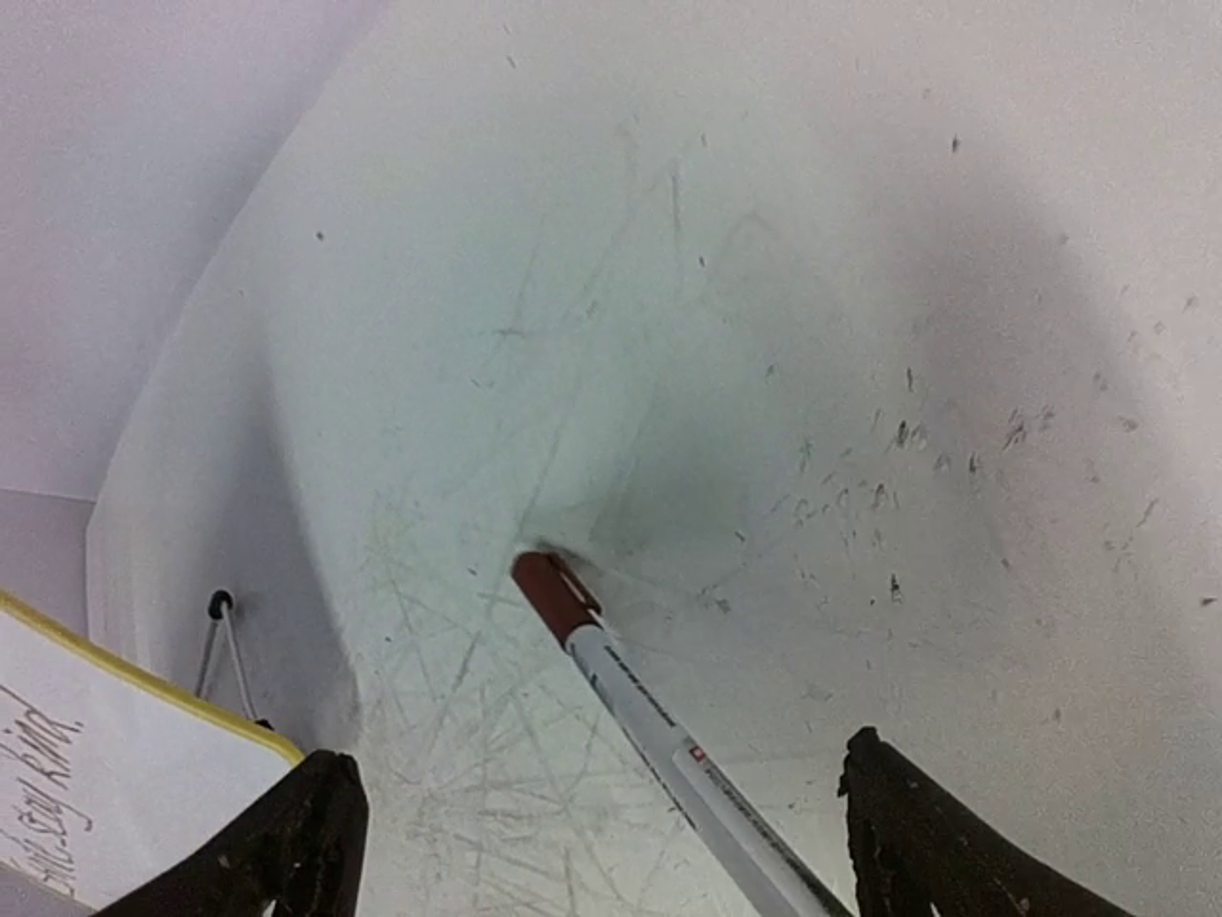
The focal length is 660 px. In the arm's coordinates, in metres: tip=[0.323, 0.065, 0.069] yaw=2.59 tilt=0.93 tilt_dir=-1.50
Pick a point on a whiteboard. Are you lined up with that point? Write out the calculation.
Whiteboard: at (125, 772)
Where the gripper would land if lowered straight down: (787, 725)
Gap right in the image ≈ -0.246 m
Gap up in the image ≈ -0.050 m
Image right, in the arm's axes = (cos(yaw), sin(yaw)) = (cos(2.59), sin(2.59)) = (-0.852, 0.524)
Image up, in the arm's axes = (-sin(yaw), cos(yaw)) = (-0.524, -0.852)
Move = gap right × image right + gap up × image up = -0.246 × (-0.852, 0.524) + (-0.050) × (-0.524, -0.852) = (0.236, -0.086) m
Goal = tip + move = (0.323, 0.065) + (0.236, -0.086) = (0.559, -0.021) m
Distance to move = √(0.236² + (-0.086)²) = 0.251 m
Lined up (within 0.02 m)? 0.251 ≥ 0.02, so no
